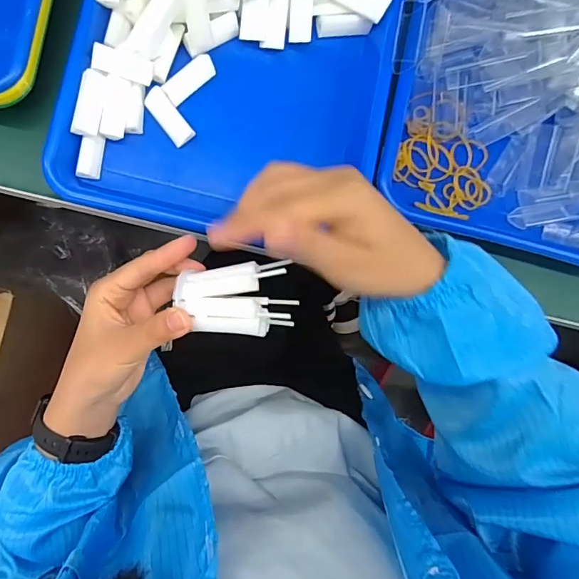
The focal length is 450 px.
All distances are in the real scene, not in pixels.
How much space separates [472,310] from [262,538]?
7.34 inches

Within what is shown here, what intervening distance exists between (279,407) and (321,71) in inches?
12.07

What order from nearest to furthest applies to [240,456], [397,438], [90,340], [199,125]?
[90,340]
[199,125]
[240,456]
[397,438]

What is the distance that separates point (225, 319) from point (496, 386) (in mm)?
175

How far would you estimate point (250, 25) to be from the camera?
0.351m

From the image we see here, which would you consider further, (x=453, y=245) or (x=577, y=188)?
(x=577, y=188)

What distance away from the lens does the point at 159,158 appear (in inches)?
13.50

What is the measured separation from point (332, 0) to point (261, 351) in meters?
0.370

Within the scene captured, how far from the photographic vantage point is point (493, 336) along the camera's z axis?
0.976ft

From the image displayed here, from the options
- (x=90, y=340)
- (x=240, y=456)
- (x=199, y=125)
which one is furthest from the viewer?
(x=240, y=456)

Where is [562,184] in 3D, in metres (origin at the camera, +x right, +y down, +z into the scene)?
(0.219, -0.090, 0.419)

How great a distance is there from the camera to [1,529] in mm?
292

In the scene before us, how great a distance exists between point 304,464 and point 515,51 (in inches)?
15.44

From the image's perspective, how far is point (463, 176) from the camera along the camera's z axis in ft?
1.353

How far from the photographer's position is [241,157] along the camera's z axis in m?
0.365

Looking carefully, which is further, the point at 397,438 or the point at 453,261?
the point at 397,438

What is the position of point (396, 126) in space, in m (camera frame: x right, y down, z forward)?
(0.080, -0.134, 0.377)

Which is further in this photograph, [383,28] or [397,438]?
[397,438]

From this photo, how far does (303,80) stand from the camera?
381mm

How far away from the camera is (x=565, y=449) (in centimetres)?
33.0

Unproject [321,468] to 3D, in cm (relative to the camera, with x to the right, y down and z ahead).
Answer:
(2.3, 16.3, 43.3)

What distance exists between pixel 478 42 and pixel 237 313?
31.0 cm

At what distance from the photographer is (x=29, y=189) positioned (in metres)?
0.315
